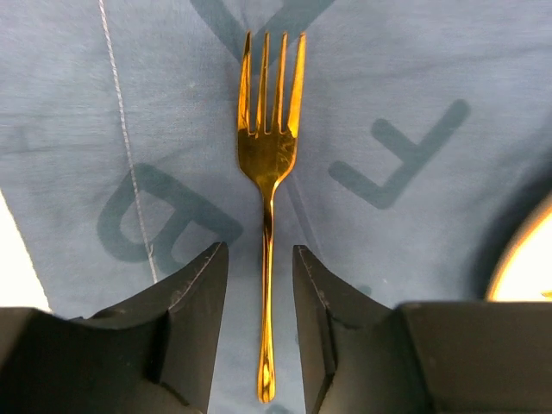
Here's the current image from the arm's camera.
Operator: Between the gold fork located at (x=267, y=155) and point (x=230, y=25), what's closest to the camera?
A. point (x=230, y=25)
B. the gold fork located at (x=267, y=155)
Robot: A
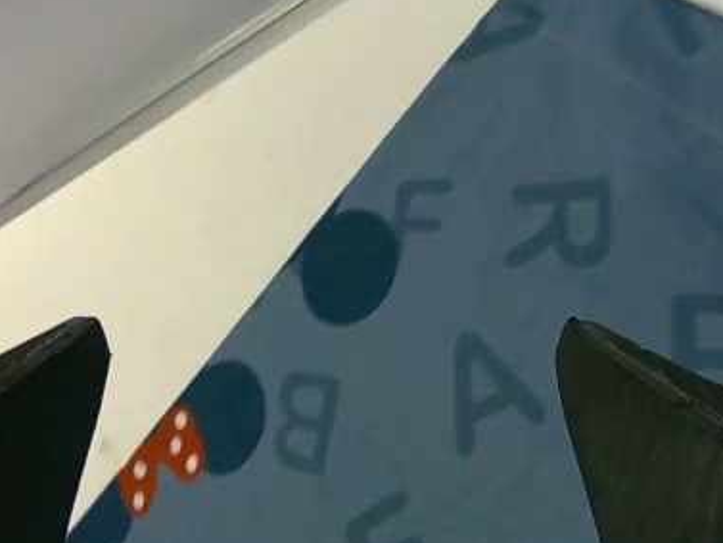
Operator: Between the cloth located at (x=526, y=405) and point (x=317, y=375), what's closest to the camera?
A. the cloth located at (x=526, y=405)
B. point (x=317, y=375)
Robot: A
